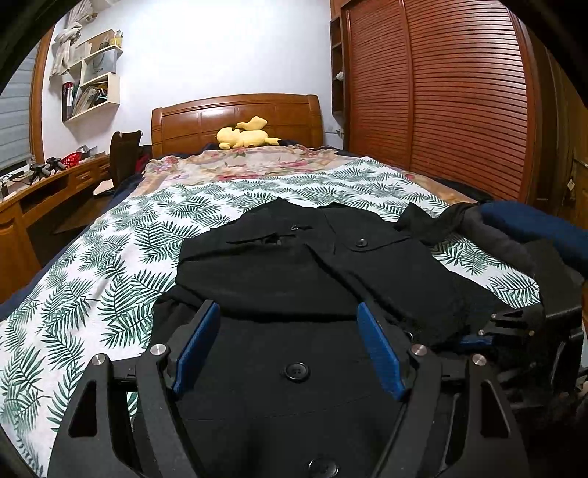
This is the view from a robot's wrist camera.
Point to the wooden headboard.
235,118
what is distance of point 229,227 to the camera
16.9in
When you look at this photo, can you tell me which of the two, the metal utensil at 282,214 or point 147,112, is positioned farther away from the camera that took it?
I'd need a view that shows the metal utensil, and this one doesn't.
